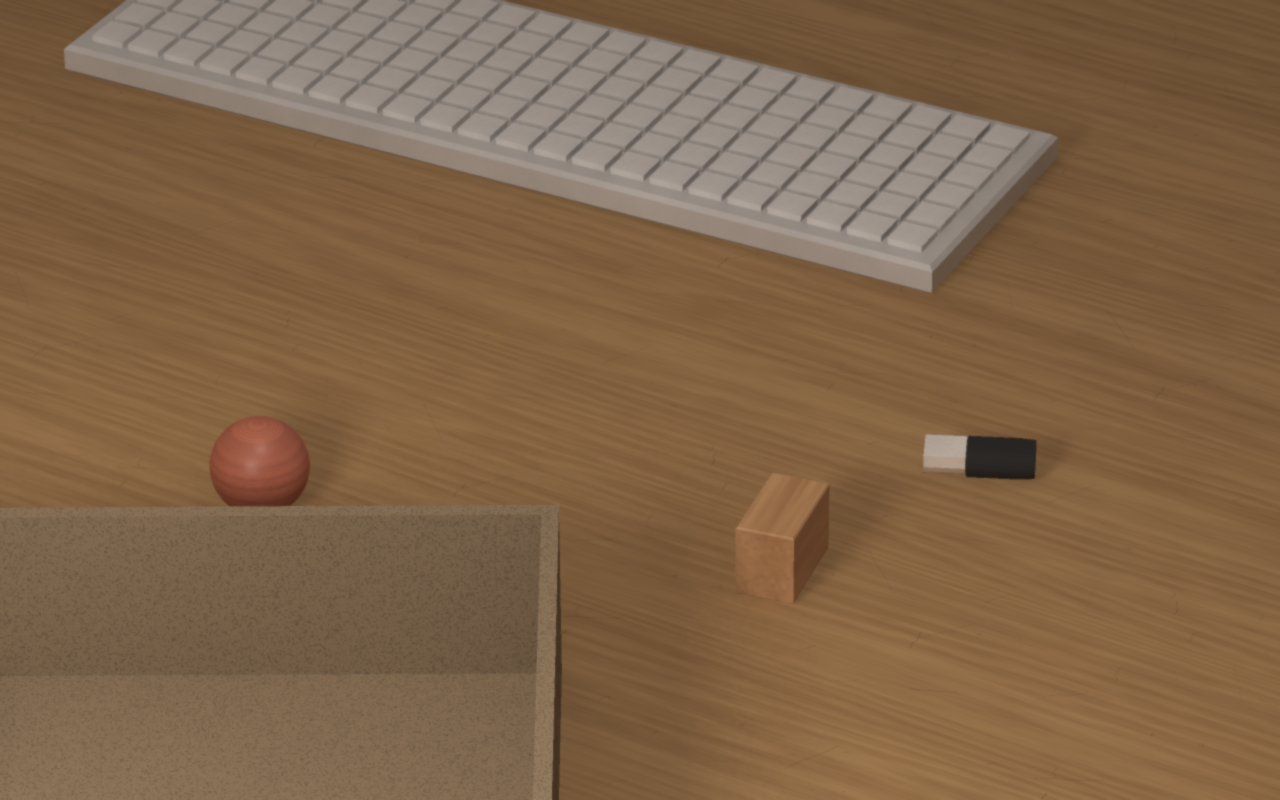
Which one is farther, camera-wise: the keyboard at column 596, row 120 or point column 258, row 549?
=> the keyboard at column 596, row 120
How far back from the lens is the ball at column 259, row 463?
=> ~2.15 meters
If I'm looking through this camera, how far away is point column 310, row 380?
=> ~2.26 meters
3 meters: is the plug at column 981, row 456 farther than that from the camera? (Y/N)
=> N
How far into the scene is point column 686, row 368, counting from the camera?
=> ~2.27 meters
